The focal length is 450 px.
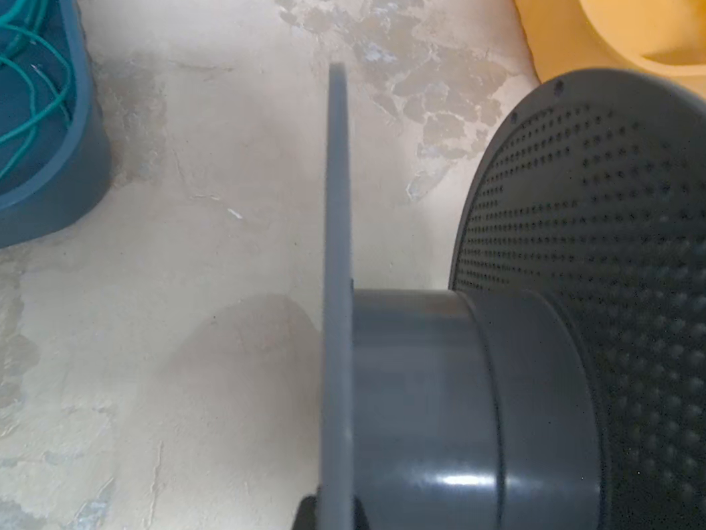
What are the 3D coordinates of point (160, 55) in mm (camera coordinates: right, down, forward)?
(-118, -120, 273)

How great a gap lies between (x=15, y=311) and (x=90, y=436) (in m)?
0.073

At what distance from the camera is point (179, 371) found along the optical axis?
234 mm

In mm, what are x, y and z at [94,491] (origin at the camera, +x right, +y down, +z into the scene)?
(-127, 104, 215)

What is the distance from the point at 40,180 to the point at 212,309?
99 millimetres

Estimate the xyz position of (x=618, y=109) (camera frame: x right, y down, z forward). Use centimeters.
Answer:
(5.5, -3.0, 9.6)

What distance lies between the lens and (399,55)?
0.303 meters

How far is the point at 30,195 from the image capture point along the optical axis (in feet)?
0.592

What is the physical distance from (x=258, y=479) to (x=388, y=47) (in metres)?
0.260

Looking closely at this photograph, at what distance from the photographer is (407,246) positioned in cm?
27.2

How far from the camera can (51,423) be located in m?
0.218

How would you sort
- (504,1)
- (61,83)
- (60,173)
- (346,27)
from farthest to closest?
(504,1) > (346,27) > (61,83) > (60,173)

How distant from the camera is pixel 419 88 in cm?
29.9

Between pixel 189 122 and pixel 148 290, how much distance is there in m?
0.097

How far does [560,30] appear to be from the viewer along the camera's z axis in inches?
10.81

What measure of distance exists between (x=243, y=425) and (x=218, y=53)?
0.209 metres

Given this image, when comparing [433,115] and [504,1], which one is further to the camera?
[504,1]

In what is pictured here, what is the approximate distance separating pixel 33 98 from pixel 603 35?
299 millimetres

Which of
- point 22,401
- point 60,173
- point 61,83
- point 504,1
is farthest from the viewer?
point 504,1

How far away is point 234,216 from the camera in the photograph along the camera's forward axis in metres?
0.258

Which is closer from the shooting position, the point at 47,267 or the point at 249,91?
the point at 47,267

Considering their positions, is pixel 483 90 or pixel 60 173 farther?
pixel 483 90

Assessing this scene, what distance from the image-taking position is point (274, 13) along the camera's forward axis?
294 millimetres
